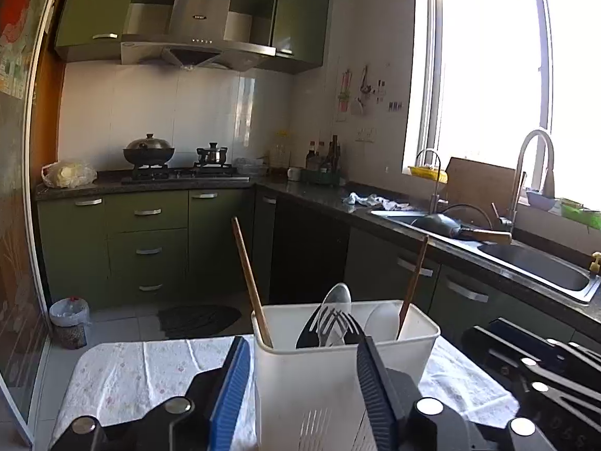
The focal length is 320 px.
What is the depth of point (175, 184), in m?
1.57
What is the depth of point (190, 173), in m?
1.81
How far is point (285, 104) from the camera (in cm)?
227.3
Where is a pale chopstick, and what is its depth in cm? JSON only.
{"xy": [415, 275], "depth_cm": 27.3}
